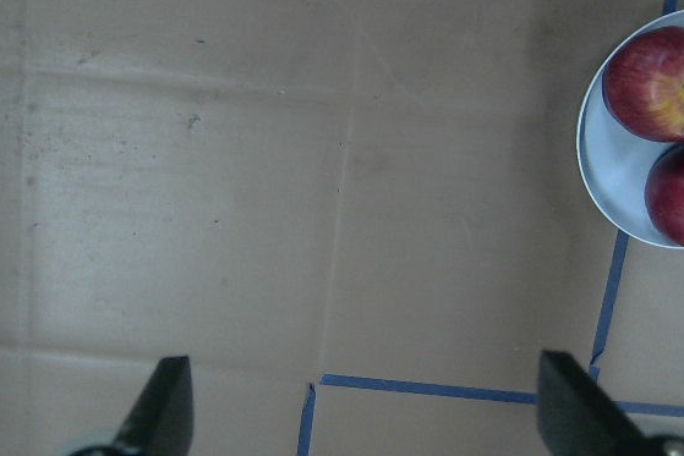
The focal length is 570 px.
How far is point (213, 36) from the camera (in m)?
0.433
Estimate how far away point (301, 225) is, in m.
0.458
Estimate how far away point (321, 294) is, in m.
0.467
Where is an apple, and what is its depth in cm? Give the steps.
Position in the image: (655, 80)
Edges: (655, 29), (655, 139)
Apparent span = 139 − 29 = 110 px
Actual span ≈ 7.5 cm
Depth = focal length × actual span / apparent span = 570 × 7.5 / 110 = 38.9 cm
